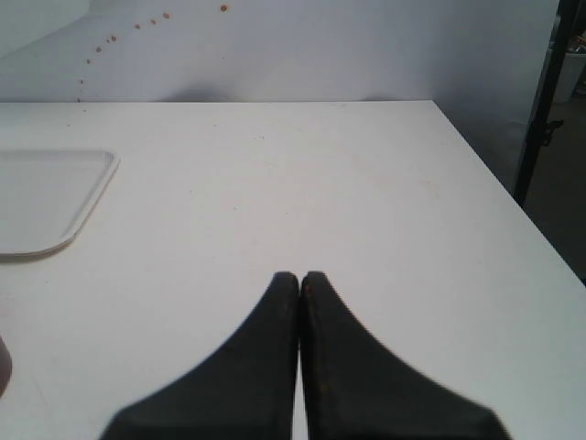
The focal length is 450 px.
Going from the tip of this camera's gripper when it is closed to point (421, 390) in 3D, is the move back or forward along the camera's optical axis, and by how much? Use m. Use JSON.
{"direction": "back", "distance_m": 0.057}

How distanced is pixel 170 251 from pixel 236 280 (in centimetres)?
7.2

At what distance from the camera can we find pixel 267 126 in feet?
2.085

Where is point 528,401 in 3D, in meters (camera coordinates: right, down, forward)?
(0.149, 0.127, 0.287)

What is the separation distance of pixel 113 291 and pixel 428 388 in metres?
0.341

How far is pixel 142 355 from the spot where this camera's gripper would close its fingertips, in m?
0.229

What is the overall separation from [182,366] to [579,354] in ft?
0.903

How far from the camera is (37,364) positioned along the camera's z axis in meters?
0.304

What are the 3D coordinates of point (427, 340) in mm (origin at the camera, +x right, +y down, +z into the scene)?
(97, 100, 326)

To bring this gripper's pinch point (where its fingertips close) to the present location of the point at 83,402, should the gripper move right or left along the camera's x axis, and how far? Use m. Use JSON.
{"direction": "left", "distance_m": 0.130}

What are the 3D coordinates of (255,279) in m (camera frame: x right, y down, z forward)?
(-0.031, 0.065, 0.375)

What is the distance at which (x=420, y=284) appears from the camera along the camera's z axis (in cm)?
37.5

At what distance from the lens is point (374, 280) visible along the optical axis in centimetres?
37.8

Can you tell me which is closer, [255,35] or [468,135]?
[255,35]

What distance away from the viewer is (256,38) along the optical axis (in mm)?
666

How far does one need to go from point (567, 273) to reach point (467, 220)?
0.320 ft

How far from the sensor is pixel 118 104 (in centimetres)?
69.5

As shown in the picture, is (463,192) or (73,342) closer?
(73,342)

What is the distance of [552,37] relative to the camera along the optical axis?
666 millimetres

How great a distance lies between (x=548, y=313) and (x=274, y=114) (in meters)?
0.448

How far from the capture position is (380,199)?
19.00 inches

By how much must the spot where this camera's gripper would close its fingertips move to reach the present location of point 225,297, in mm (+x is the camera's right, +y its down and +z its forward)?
(-54, 42, 238)

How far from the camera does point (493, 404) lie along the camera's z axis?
28.6cm

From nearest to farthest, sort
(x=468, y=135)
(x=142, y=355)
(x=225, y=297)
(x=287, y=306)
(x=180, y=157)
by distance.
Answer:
(x=287, y=306) → (x=142, y=355) → (x=225, y=297) → (x=180, y=157) → (x=468, y=135)

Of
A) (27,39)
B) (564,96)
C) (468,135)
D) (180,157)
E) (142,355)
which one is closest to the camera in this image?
(142,355)

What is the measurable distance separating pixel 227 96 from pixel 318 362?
67.5cm

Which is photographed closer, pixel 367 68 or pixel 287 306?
pixel 287 306
